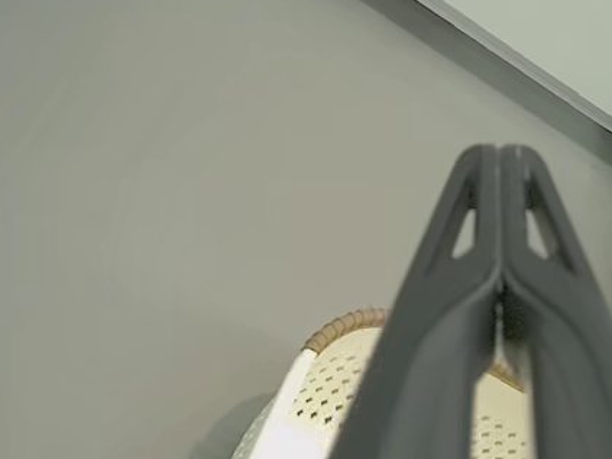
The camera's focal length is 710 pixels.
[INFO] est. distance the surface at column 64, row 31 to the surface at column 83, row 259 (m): 0.22
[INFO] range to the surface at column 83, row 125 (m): 0.64
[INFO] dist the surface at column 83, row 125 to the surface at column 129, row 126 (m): 0.04
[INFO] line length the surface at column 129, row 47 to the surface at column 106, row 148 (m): 0.11
